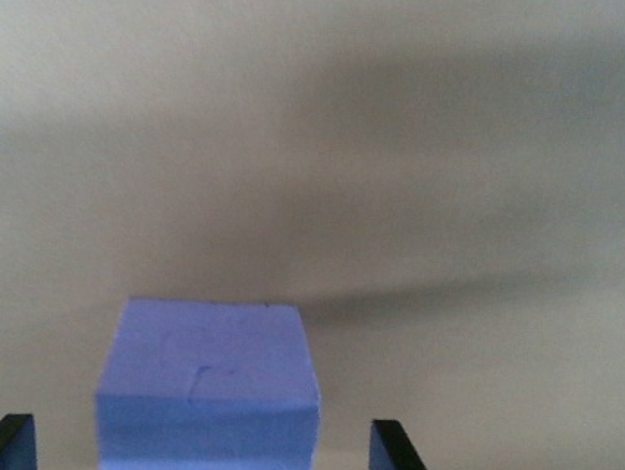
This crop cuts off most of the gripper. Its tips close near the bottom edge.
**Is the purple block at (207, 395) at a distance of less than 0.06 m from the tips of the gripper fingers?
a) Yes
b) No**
a

